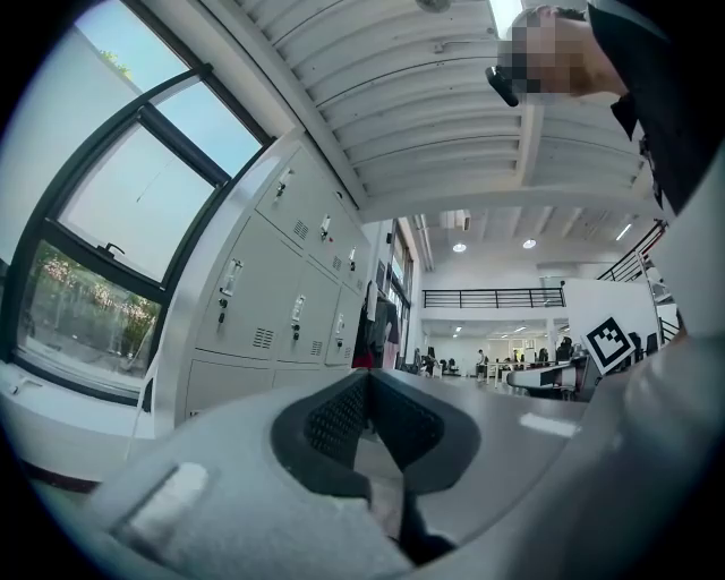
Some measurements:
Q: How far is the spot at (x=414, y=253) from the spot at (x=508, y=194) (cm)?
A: 525.4 centimetres
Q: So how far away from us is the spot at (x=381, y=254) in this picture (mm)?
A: 2800 millimetres
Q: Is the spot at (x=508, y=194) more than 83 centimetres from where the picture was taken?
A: yep
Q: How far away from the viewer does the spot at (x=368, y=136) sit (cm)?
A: 136.7 centimetres
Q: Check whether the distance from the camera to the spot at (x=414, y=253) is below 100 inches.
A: nope
